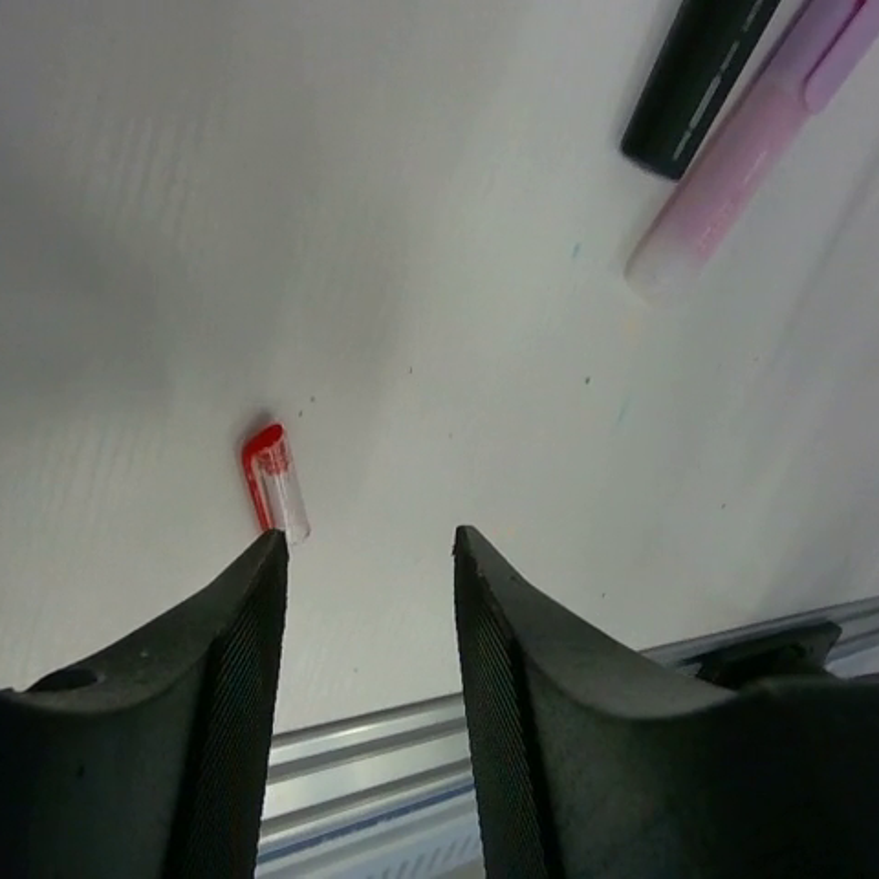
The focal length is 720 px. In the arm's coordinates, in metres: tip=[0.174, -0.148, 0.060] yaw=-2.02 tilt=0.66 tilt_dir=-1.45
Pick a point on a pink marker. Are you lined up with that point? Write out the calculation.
Pink marker: pixel (830, 35)
Where the gripper would land, going straight down: (261, 435)
Error right in the image: about 0.190 m
Error up in the image: about 0.087 m
Image right, in the arm's axes = (cos(yaw), sin(yaw)) = (cos(-2.02), sin(-2.02)) = (-0.434, -0.901)
Image up, in the arm's axes = (-sin(yaw), cos(yaw)) = (0.901, -0.434)
Move = error right * image right + error up * image up = 0.190 * (-0.434, -0.901) + 0.087 * (0.901, -0.434) = (-0.004, -0.209) m
Goal = tip + move = (0.174, -0.148) + (-0.004, -0.209) = (0.170, -0.357) m
Length of the move = sqrt((-0.004)^2 + (-0.209)^2) = 0.209 m
Lined up (within 0.02 m)? 0.209 >= 0.02, so no
